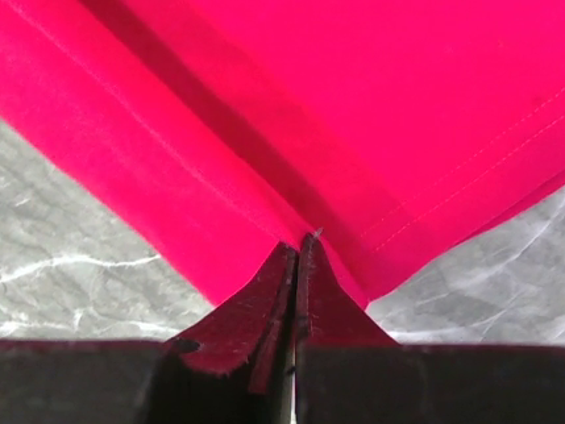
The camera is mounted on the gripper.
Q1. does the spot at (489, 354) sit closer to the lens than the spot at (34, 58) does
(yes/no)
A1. Yes

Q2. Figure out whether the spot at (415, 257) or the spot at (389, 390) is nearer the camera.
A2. The spot at (389, 390)

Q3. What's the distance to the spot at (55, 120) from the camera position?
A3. 17.3 cm

